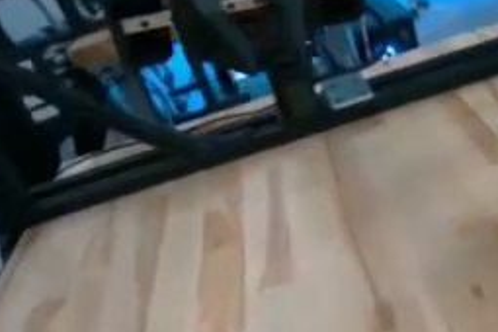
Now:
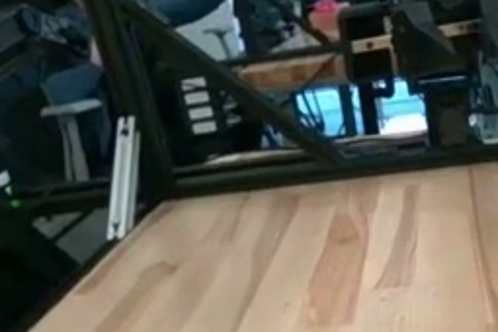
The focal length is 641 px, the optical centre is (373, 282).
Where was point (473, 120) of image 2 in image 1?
[318, 87]
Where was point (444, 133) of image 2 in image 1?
[294, 107]
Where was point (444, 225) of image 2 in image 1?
[311, 206]
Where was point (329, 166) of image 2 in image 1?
[186, 162]
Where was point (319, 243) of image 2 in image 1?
[197, 248]
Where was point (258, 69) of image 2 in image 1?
[87, 41]
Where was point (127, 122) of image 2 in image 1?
out of view
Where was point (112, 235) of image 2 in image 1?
out of view
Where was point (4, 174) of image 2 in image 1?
out of view
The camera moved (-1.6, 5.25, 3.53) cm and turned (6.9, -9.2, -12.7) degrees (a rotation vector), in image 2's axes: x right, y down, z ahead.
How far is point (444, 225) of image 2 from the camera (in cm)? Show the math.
Same point in image 1: (311, 206)
Lens distortion: small
With the camera's turn undone = (311, 206) rotated by (-6.9, 9.2, 12.7) degrees = (423, 283)
Parallax in y = 283 - 225 = 58 px
Pixels from centre = 283 - 282 = 1 px
Depth = (focal length · move down - pixels from centre · move ahead) / parallax = (641 · 5.25 - 1 · 3.53) / 58 = (3365.25 - 3.53) / 58 = 3361.72 / 58 = 58.0 cm
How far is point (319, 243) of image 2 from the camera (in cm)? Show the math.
Same point in image 1: (197, 248)
Lens distortion: small
With the camera's turn undone = (197, 248) rotated by (-6.9, 9.2, 12.7) degrees = (306, 299)
Parallax in y = 299 - 243 = 56 px
Pixels from centre = 299 - 282 = 17 px
Depth = (focal length · move down - pixels from centre · move ahead) / parallax = (641 · 5.25 - 17 · 3.53) / 56 = (3365.25 - 60.01) / 56 = 3305.24 / 56 = 59.0 cm
